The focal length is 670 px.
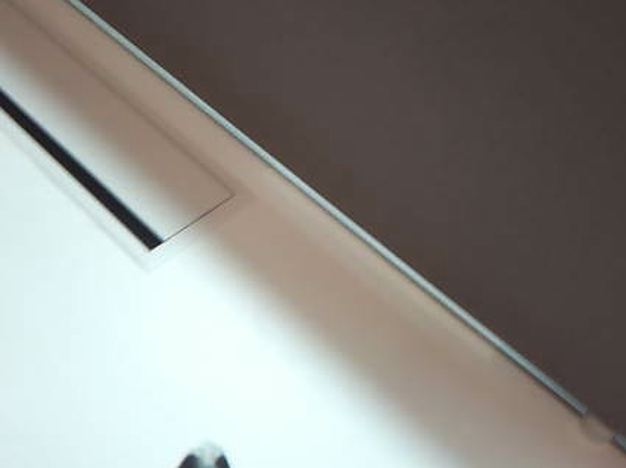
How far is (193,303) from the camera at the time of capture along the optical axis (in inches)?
19.23

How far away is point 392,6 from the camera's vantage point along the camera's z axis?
1.301 feet

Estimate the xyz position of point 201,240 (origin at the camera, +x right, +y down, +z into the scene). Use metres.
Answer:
(-0.088, 0.005, 0.525)

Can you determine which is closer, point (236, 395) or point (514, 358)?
point (236, 395)

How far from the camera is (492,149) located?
1.343 feet

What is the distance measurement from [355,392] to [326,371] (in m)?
0.02

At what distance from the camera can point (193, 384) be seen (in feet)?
1.48

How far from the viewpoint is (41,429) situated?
412 mm

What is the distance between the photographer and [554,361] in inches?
18.90

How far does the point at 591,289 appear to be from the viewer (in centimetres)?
42.2

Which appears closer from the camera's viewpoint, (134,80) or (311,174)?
(311,174)

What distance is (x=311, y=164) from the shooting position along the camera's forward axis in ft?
1.75

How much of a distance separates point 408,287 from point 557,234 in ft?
0.50

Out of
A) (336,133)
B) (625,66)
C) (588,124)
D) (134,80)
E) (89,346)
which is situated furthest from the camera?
(134,80)

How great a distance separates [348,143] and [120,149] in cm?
20.5

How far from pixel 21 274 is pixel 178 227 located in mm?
122

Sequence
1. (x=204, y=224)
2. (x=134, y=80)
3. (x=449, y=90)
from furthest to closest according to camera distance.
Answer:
1. (x=134, y=80)
2. (x=204, y=224)
3. (x=449, y=90)

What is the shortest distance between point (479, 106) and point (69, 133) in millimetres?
348

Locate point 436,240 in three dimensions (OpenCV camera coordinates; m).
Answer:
(0.088, 0.004, 0.487)

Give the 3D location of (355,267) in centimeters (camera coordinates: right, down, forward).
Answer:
(3.4, 2.6, 54.3)

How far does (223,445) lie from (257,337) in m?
0.08

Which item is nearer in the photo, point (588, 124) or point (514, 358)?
point (588, 124)

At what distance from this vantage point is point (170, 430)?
43.0 centimetres
